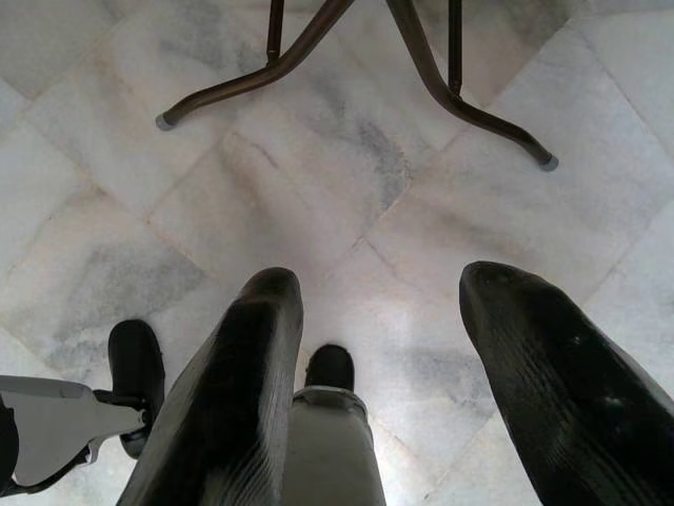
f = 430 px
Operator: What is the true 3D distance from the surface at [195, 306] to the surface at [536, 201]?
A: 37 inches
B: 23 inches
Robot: B
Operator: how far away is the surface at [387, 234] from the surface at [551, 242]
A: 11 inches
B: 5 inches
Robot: A
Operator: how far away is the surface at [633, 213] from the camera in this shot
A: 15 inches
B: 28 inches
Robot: B
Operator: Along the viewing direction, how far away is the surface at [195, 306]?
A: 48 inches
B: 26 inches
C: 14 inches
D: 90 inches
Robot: B
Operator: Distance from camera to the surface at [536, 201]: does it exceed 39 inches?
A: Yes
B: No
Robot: B
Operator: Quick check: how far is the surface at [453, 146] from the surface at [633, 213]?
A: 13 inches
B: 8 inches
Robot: A
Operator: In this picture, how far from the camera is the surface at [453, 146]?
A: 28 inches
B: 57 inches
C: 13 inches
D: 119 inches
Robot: A
